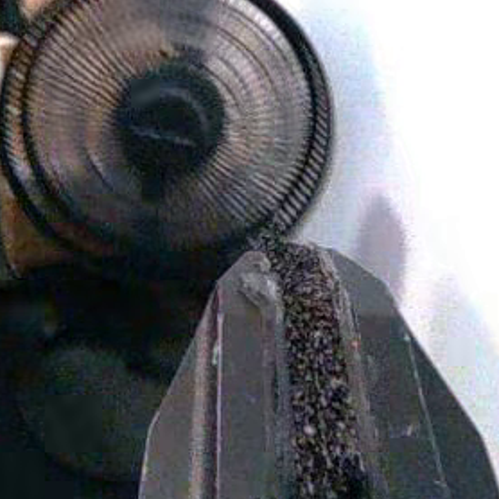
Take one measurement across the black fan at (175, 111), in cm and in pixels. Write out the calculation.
True span ~ 31.6 cm
Endpoints: (23, 206), (301, 34)
Span in the image = sqrt((301 - 23)**2 + (206 - 34)**2) = 327 px
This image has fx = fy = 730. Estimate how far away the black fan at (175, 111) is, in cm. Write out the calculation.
Depth = focal length * true span / span in the image = 730 * 31.6 / 327 = 70.5 cm
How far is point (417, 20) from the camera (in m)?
0.67
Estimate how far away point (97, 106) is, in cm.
73.0
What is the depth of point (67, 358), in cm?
108.5
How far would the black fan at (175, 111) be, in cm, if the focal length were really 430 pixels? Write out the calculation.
Depth = focal length * true span / span in the image = 430 * 31.6 / 327 = 41.6 cm
